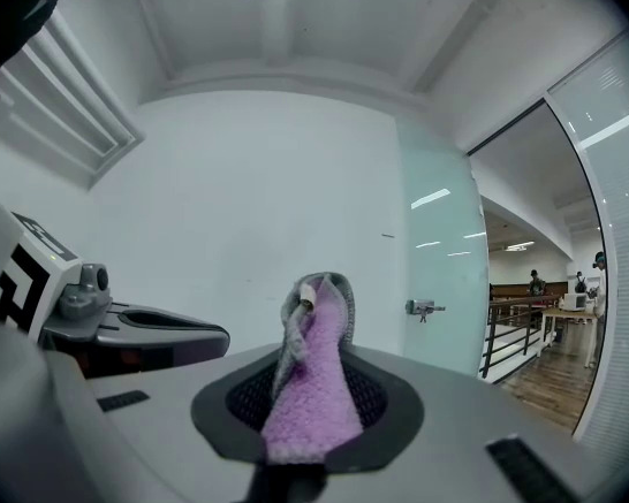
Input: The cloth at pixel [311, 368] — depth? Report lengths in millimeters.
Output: 71 mm
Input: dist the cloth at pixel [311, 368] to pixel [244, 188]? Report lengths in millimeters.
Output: 1015 mm
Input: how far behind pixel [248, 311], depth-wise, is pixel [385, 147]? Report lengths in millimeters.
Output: 280 mm
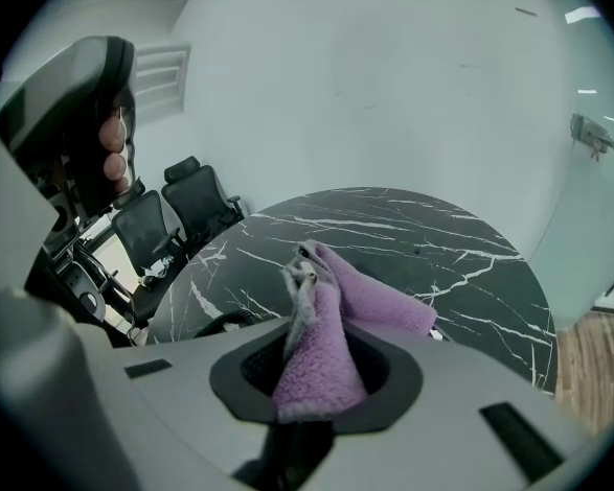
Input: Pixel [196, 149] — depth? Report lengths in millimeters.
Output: 1305 mm
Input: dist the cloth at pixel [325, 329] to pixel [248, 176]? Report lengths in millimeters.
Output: 1238 mm
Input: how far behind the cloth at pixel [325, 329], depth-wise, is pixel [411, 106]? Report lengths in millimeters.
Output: 289 mm
